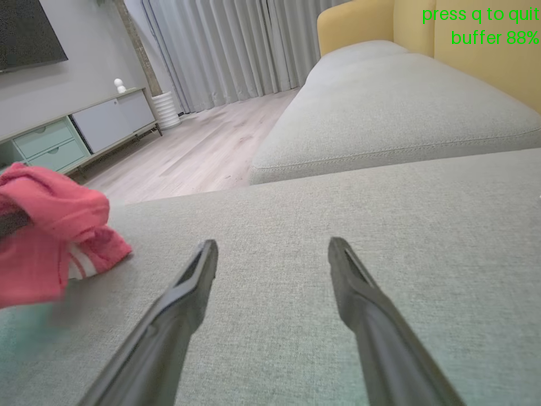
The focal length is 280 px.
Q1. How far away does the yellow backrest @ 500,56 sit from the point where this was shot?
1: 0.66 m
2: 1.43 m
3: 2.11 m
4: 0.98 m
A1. 1: 0.66 m

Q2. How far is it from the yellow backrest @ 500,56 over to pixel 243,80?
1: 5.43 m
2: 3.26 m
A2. 2: 3.26 m

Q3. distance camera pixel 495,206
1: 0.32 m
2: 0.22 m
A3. 2: 0.22 m

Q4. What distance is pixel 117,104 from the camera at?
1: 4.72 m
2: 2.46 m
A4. 2: 2.46 m

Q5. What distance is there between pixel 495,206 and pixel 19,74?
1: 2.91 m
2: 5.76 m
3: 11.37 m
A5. 1: 2.91 m

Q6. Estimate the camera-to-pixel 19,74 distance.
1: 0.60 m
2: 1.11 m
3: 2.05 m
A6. 3: 2.05 m

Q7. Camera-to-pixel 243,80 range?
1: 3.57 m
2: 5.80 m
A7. 1: 3.57 m

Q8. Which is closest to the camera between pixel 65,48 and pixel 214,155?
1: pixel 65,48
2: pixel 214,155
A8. 2: pixel 214,155

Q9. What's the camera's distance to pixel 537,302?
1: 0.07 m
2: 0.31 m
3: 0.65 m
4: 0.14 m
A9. 4: 0.14 m

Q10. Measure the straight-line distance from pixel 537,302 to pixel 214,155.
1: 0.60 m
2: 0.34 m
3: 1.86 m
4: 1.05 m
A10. 3: 1.86 m

